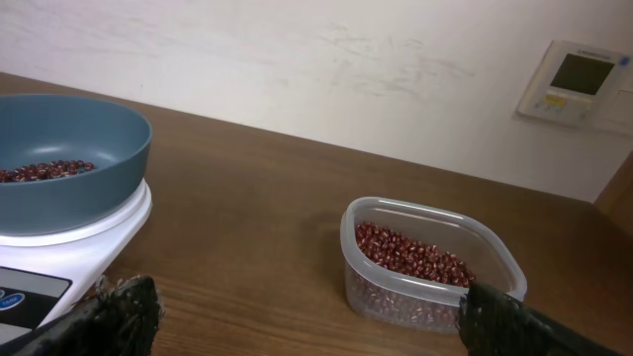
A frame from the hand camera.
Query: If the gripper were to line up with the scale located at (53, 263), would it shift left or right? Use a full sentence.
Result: The lateral correction needed for the scale located at (53, 263) is to the left.
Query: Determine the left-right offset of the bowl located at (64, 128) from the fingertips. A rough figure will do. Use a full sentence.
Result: I need to move sideways to line up with the bowl located at (64, 128), and the move is 264 millimetres to the left.
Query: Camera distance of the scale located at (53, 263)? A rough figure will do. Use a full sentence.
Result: The distance from the camera to the scale located at (53, 263) is 254 millimetres.
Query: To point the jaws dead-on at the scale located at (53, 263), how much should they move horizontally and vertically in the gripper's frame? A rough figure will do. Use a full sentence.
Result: Aligning the claw with the scale located at (53, 263) in the tool frame takes 208 millimetres to the left and 97 millimetres down.
